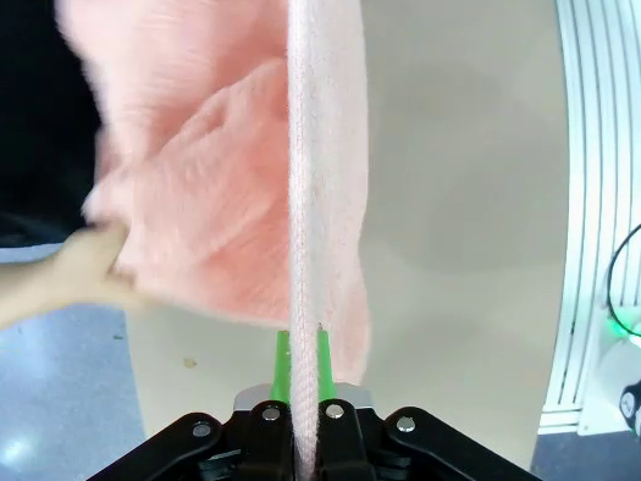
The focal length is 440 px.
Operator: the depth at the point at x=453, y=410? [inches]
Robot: 21.5 inches.
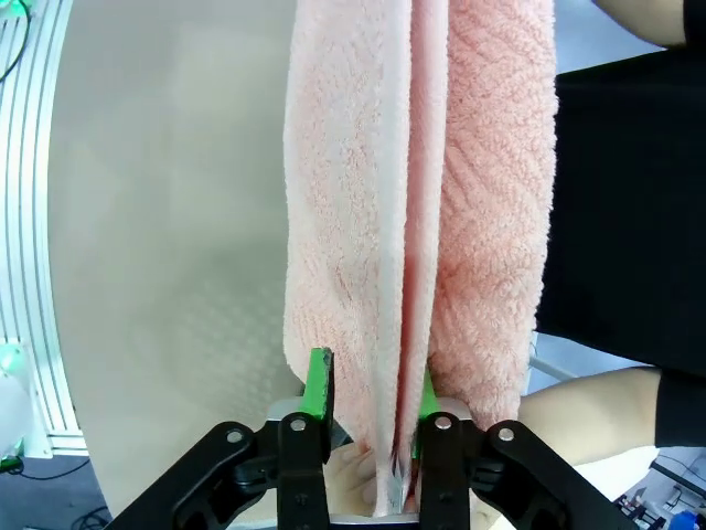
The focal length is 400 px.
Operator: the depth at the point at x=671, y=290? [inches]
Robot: 12.6 inches.
